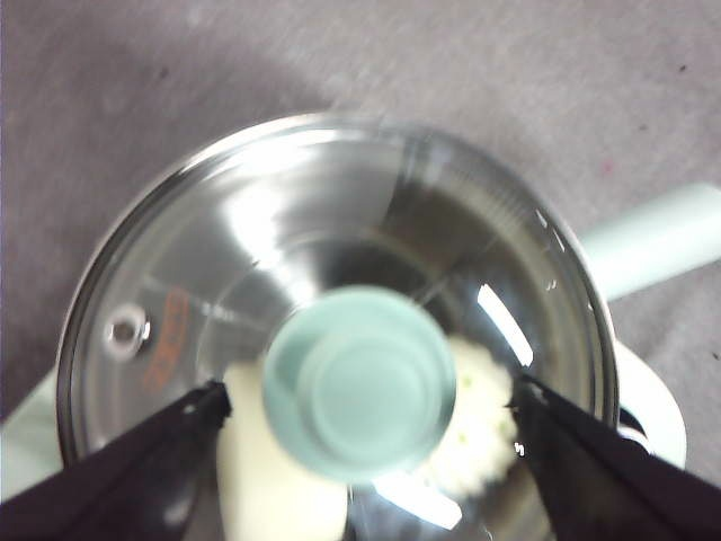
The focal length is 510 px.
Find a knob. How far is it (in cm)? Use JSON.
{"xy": [361, 384], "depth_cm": 10.3}
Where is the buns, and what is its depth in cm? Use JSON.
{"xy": [479, 418], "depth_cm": 17.3}
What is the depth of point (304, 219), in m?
0.156
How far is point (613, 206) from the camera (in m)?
0.318
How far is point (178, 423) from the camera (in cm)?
9.9
